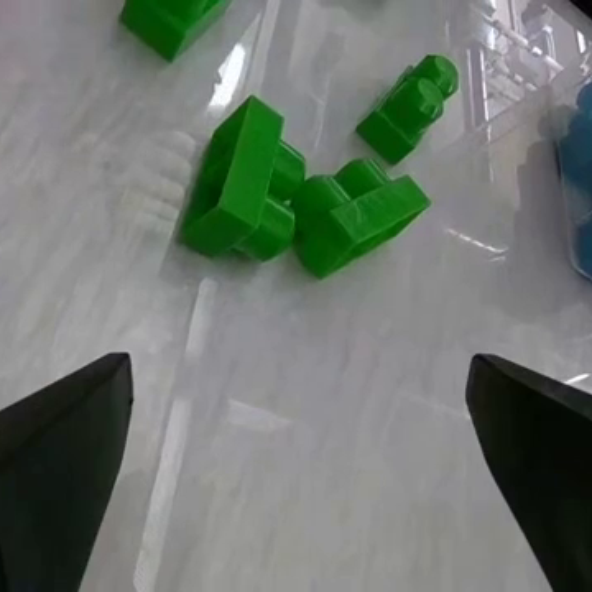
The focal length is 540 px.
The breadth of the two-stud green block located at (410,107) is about 29 millimeters.
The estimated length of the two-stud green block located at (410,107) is 66 millimeters.
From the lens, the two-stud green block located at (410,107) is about 285 millimeters away.
